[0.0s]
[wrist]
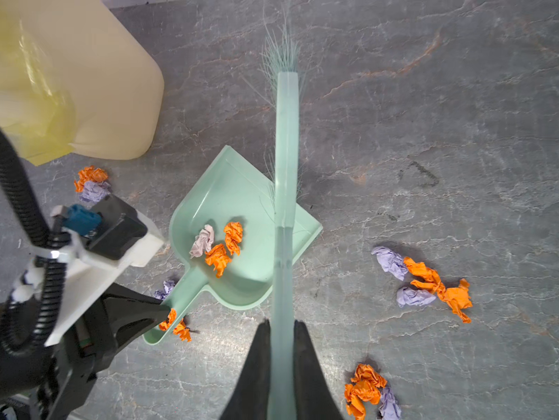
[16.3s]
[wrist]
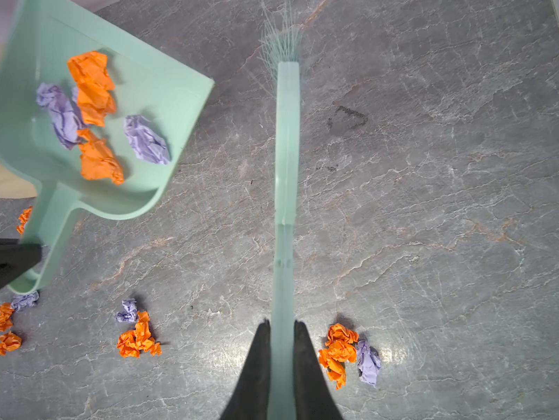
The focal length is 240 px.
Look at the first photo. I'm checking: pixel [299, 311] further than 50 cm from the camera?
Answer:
No.
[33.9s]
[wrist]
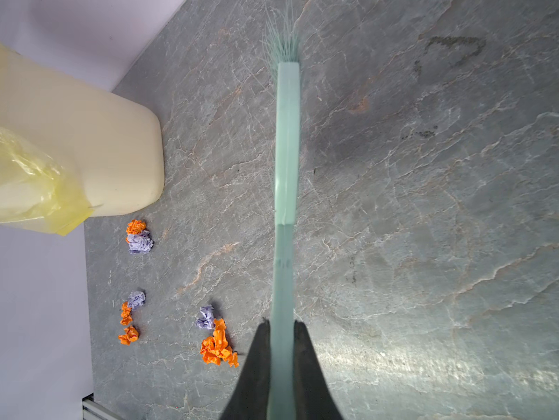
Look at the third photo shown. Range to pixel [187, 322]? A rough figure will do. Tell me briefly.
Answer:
Measured from the camera, pixel [187, 322] is 39 cm away.
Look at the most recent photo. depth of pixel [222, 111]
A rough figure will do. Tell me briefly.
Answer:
Pixel [222, 111] is at a depth of 35 cm.
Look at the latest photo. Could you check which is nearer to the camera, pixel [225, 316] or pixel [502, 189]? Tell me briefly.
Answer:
Checking pixel [225, 316] against pixel [502, 189], the one with less depth is pixel [502, 189].
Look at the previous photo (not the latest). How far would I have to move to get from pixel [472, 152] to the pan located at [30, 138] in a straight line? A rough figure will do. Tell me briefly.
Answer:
The 3D distance between pixel [472, 152] and the pan located at [30, 138] comes to 43 cm.
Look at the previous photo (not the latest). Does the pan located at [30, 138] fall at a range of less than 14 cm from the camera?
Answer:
No.
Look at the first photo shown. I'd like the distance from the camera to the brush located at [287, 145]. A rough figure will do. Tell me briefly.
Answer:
The brush located at [287, 145] has a depth from the camera of 10 cm.
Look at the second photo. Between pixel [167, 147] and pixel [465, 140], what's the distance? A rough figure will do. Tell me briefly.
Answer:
The distance separating pixel [167, 147] and pixel [465, 140] is roughly 32 cm.
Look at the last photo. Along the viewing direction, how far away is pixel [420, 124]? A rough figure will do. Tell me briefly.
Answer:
The z-distance from the camera to pixel [420, 124] is 21 cm.
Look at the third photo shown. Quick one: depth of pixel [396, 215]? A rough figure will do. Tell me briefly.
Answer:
Pixel [396, 215] lies at roughly 22 cm from the camera.
